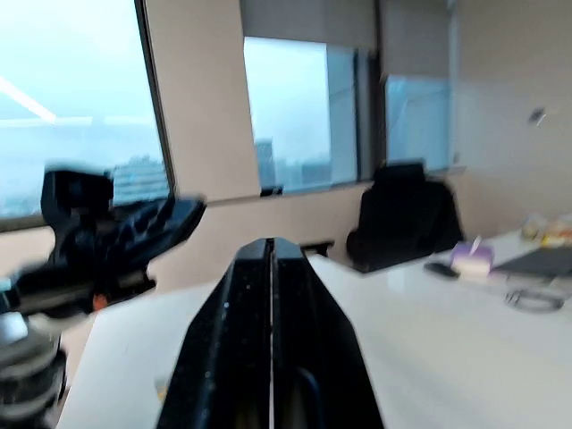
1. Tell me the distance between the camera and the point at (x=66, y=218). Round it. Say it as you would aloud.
nineteen centimetres
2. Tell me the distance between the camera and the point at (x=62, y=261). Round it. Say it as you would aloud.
eighteen centimetres
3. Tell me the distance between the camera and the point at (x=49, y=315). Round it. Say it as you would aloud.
nineteen centimetres
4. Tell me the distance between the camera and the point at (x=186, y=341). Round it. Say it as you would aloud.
six centimetres
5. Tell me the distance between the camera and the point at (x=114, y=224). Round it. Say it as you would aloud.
twenty centimetres
